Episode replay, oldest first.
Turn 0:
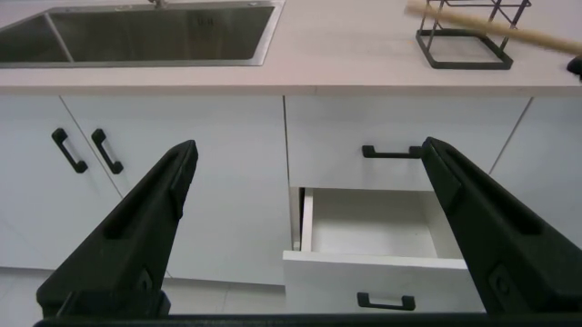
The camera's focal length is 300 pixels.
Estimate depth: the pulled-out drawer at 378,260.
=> 49.4 centimetres, roughly.
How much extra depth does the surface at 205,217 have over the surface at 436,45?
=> Close to 16.9 centimetres.
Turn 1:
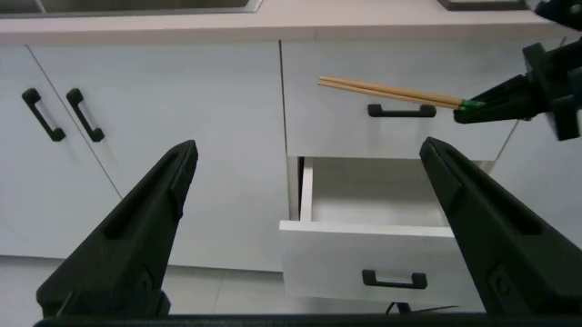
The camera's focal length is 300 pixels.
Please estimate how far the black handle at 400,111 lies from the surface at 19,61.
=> Estimated: 60.6 centimetres.
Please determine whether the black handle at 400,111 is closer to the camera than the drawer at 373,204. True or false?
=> true
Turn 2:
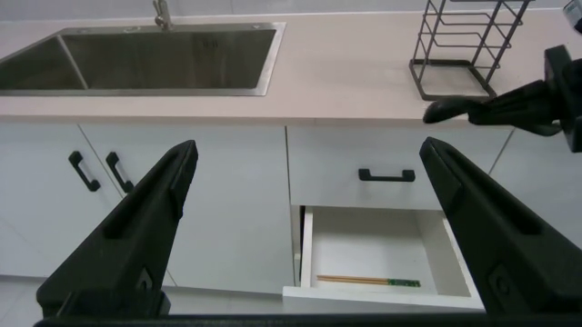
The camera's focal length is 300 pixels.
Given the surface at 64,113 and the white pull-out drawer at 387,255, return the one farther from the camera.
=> The white pull-out drawer at 387,255 is more distant.
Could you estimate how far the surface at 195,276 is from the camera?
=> Depth: 92.0 centimetres.
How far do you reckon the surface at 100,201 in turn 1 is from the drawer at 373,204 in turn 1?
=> roughly 63.4 centimetres
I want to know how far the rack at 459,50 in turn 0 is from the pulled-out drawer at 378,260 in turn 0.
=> Roughly 38.7 centimetres.
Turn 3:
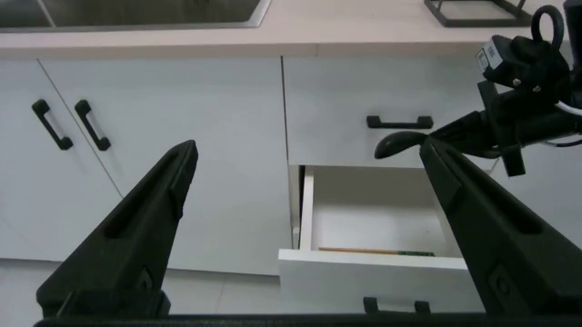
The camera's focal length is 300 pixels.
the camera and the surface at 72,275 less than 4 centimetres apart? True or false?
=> false
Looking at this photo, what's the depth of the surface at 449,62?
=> 42.5 centimetres or so.
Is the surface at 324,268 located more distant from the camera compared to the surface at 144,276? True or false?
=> true
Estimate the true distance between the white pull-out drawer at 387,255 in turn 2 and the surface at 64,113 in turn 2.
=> roughly 75.4 centimetres
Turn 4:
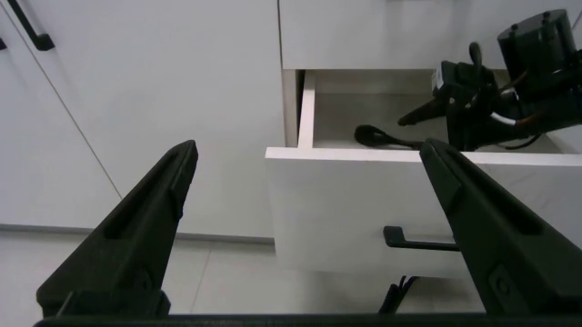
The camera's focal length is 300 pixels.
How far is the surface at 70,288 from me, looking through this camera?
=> Its depth is about 6.5 centimetres.
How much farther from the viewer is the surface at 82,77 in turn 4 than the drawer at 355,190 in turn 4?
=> Depth difference is 15.8 centimetres.
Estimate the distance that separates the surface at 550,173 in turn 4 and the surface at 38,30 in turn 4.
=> I'd say 66.9 centimetres.
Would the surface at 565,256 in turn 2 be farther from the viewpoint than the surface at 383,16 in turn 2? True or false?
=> false
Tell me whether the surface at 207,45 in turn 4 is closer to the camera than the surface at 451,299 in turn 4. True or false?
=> true
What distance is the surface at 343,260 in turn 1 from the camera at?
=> 48.4 centimetres from the camera.
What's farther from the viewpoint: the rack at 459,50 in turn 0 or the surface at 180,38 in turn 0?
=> It's the surface at 180,38 in turn 0.
